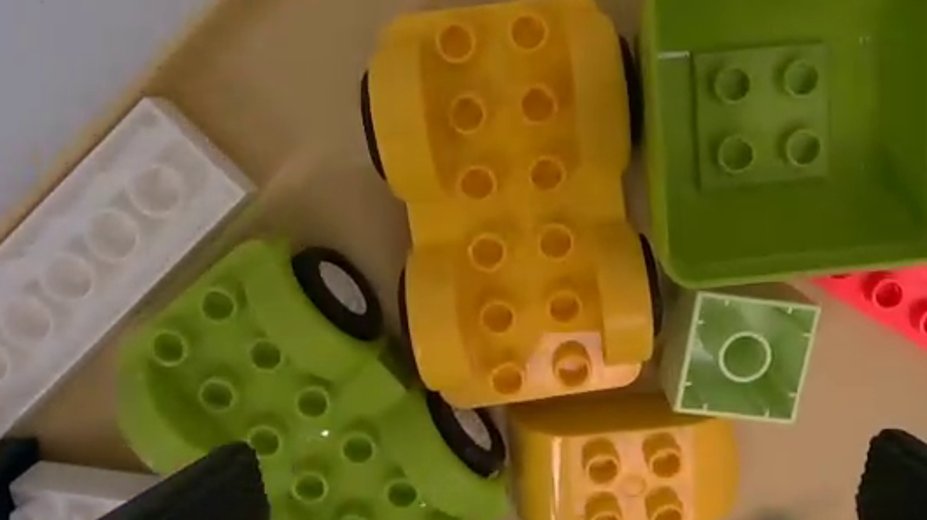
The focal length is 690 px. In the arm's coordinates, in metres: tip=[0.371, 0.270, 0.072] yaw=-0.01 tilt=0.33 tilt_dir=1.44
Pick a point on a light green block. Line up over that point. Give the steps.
Light green block: at (738, 351)
Where the gripper would land: (550, 332)
Offset right in the picture ~ 0.048 m
Offset up in the picture ~ -0.009 m
Picture right, in the arm's axes = (cos(yaw), sin(yaw)) = (cos(-0.01), sin(-0.01)) = (1.000, -0.010)
Picture up, in the arm's axes = (-sin(yaw), cos(yaw)) = (0.010, 1.000)
Move = offset right * picture right + offset up * picture up = 0.048 * (1.000, -0.010) + (-0.009) * (0.010, 1.000) = (0.048, -0.009) m
Goal = tip + move = (0.371, 0.270) + (0.048, -0.009) = (0.419, 0.261) m
Length of the move = sqrt(0.048**2 + (-0.009)**2) = 0.049 m
Lined up before moving (within 0.02 m)? 0.049 >= 0.02, so no
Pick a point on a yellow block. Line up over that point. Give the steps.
Yellow block: at (496, 98)
Where the gripper would land: (550, 332)
Offset right in the picture ~ -0.012 m
Offset up in the picture ~ 0.055 m
Picture right, in the arm's axes = (cos(yaw), sin(yaw)) = (cos(-0.01), sin(-0.01)) = (1.000, -0.010)
Picture up, in the arm's axes = (-sin(yaw), cos(yaw)) = (0.010, 1.000)
Move = offset right * picture right + offset up * picture up = -0.012 * (1.000, -0.010) + 0.055 * (0.010, 1.000) = (-0.011, 0.055) m
Goal = tip + move = (0.371, 0.270) + (-0.011, 0.055) = (0.360, 0.325) m
Length of the move = sqrt((-0.011)**2 + 0.055**2) = 0.056 m
Lined up before moving (within 0.02 m)? 0.056 >= 0.02, so no
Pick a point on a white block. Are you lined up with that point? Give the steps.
White block: at (153, 186)
Where the gripper would land: (550, 332)
Offset right in the picture ~ -0.098 m
Offset up in the picture ~ 0.035 m
Picture right, in the arm's axes = (cos(yaw), sin(yaw)) = (cos(-0.01), sin(-0.01)) = (1.000, -0.010)
Picture up, in the arm's axes = (-sin(yaw), cos(yaw)) = (0.010, 1.000)
Move = offset right * picture right + offset up * picture up = -0.098 * (1.000, -0.010) + 0.035 * (0.010, 1.000) = (-0.098, 0.036) m
Goal = tip + move = (0.371, 0.270) + (-0.098, 0.036) = (0.273, 0.306) m
Length of the move = sqrt((-0.098)**2 + 0.036**2) = 0.104 m
Lined up (within 0.02 m)? 0.104 >= 0.02, so no
